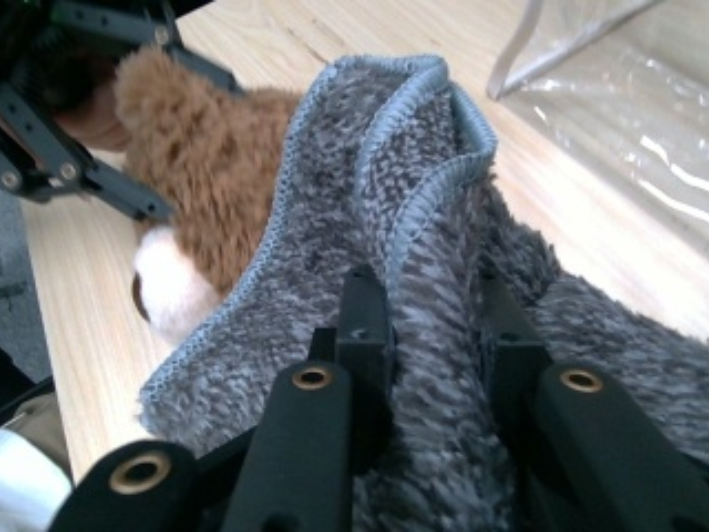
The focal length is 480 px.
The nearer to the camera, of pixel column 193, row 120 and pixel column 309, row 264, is pixel column 309, row 264.
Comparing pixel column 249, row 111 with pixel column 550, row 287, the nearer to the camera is pixel column 550, row 287.
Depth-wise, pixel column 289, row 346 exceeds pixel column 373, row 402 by 1.3 in.
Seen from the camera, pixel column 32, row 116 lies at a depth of 7.2 in.
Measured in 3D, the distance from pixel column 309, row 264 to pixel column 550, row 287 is 2.4 in.
